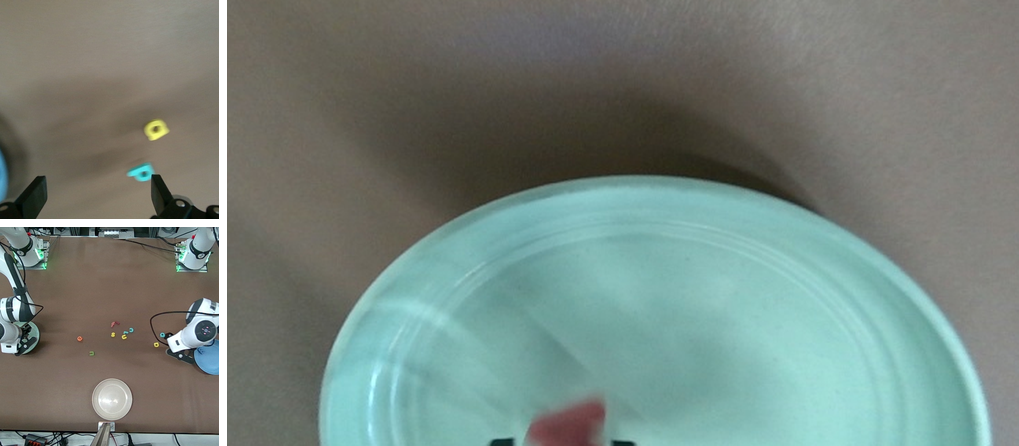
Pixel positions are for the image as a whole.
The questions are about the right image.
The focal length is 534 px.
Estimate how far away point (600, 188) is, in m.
0.128
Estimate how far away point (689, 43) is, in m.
0.133
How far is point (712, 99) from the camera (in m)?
0.138
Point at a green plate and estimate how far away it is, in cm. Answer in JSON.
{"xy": [817, 360], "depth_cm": 16.2}
